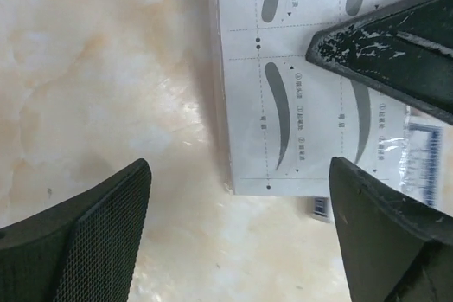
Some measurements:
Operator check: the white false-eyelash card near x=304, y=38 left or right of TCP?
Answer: right
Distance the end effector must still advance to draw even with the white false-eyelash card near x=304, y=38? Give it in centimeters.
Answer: 5.2
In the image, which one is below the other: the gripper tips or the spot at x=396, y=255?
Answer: the spot at x=396, y=255
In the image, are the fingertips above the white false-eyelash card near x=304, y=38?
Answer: no
